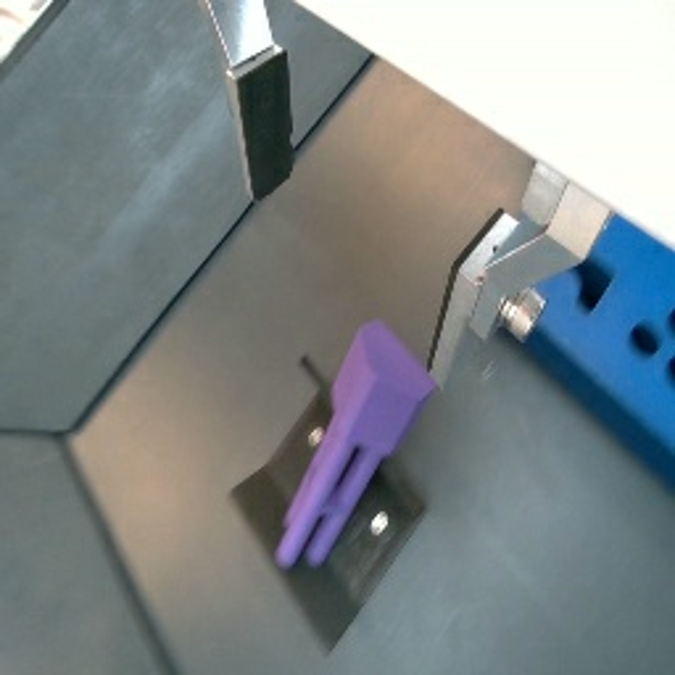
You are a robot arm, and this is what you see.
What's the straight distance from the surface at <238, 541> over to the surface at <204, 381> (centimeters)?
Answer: approximately 12.0 cm
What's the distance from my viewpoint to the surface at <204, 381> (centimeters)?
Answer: approximately 40.6 cm
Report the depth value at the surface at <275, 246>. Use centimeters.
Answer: approximately 42.5 cm
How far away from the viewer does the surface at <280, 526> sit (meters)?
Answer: approximately 0.336 m
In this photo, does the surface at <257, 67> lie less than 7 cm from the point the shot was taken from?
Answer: no
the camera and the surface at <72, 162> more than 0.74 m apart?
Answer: no
